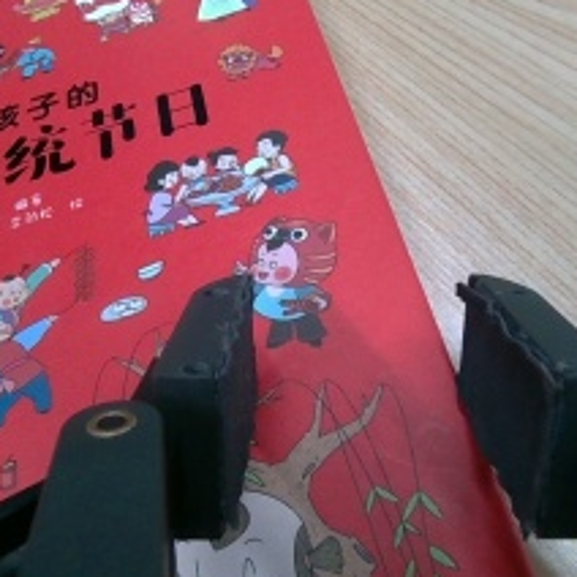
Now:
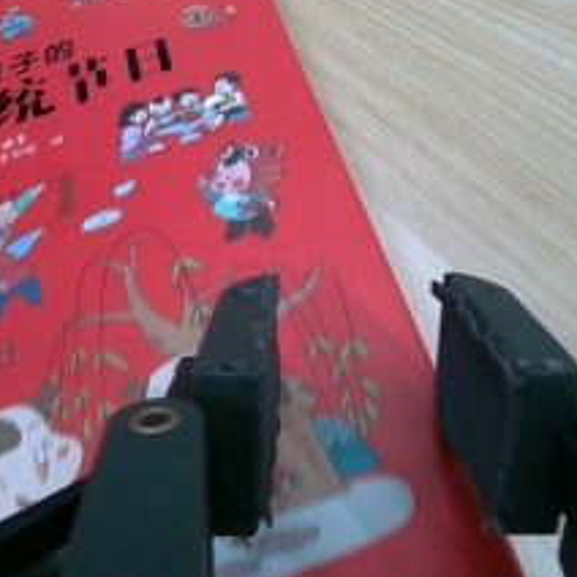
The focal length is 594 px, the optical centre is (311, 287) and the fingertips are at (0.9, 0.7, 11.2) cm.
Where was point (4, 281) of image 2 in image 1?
[10, 379]
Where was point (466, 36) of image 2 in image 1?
[548, 92]
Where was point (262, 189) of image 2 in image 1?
[311, 282]
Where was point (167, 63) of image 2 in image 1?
[203, 116]
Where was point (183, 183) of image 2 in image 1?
[219, 269]
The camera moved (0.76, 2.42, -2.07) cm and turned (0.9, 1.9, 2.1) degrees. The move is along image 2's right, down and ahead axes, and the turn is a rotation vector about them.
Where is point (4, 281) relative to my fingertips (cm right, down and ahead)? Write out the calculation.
Match in image 1: (10, 379)
Lens distortion: small
Without the rotation = (10, 379) rotated by (-0.9, -1.9, -2.1) degrees = (-12, 402)
Shift in y = 402 - 281 = 121 px
Pixels from centre = 402 - 287 = 115 px
Depth = (focal length * move down - pixels from centre * move ahead) / shift = (594 * 2.42 - 115 * (-2.07)) / 121 = (1437.48 - (-238.05)) / 121 = 1675.53 / 121 = 13.8 cm
Right of the camera = (x - centre x) * depth / focal length = (4 - 311) * 13.8 / 594 = -7.1 cm
Down from the camera = (y - centre y) * depth / focal length = (281 - 287) * 13.8 / 594 = -0.1 cm
Offset = (right, down, depth) - fingertips = (-7.1, -0.1, 13.8) - (0.9, 0.7, 11.2) = (-8.0, -0.8, 2.6) cm
Would the fingertips close on that exact spot? no
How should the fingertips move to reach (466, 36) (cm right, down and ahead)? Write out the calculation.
Match in image 1: (548, 92)
Lens distortion: small
Without the rotation = (548, 92) rotated by (-0.9, -1.9, -2.1) degrees = (517, 97)
Shift in y = 97 - 36 = 61 px
Pixels from centre = 97 - 287 = -190 px
Depth = (focal length * move down - pixels from centre * move ahead) / shift = (594 * 2.42 - (-190) * (-2.07)) / 61 = (1437.48 - 393.3) / 61 = 1044.18 / 61 = 17.1 cm
Right of the camera = (x - centre x) * depth / focal length = (466 - 311) * 17.1 / 594 = 4.5 cm
Down from the camera = (y - centre y) * depth / focal length = (36 - 287) * 17.1 / 594 = -7.2 cm
Offset = (right, down, depth) - fingertips = (4.5, -7.2, 17.1) - (0.9, 0.7, 11.2) = (3.6, -7.9, 5.9) cm
Would the fingertips close on that exact spot? no
